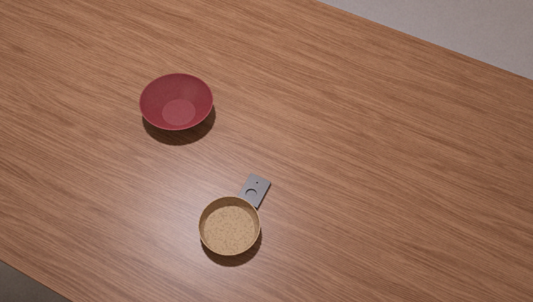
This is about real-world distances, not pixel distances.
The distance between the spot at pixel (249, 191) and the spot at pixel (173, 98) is 0.295 meters.
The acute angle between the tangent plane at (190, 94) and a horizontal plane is 44 degrees.
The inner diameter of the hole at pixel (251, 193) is 0.024 meters.
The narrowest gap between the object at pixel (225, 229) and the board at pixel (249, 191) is 0.009 meters.
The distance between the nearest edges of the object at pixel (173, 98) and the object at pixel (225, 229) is 0.167 meters.
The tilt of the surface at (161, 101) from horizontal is 43 degrees.
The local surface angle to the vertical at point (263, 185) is 90 degrees.
